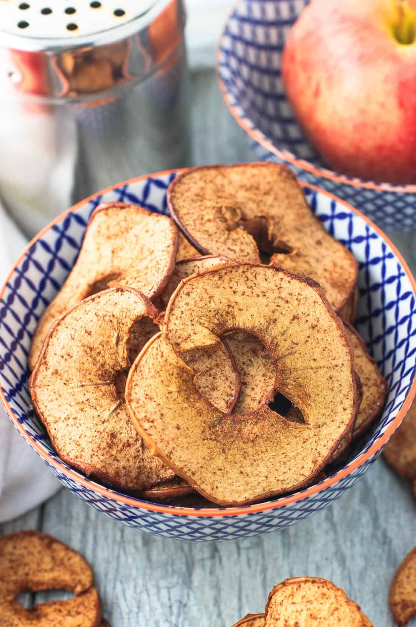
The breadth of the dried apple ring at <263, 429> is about 6 cm.
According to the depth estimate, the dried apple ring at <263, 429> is 29 cm from the camera.
